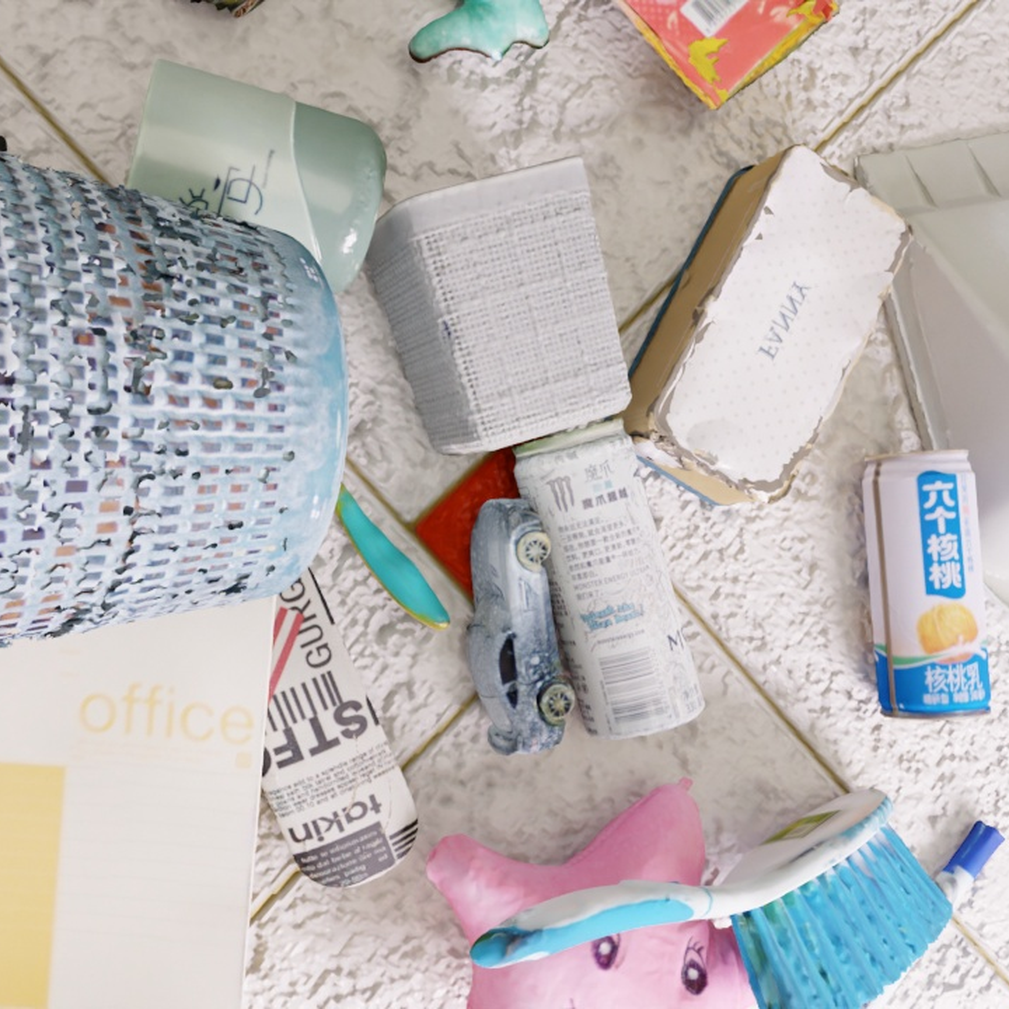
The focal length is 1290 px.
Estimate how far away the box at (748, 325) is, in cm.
64.0
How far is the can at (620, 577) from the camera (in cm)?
61.5
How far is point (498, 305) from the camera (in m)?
0.550
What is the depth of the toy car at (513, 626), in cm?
60.5
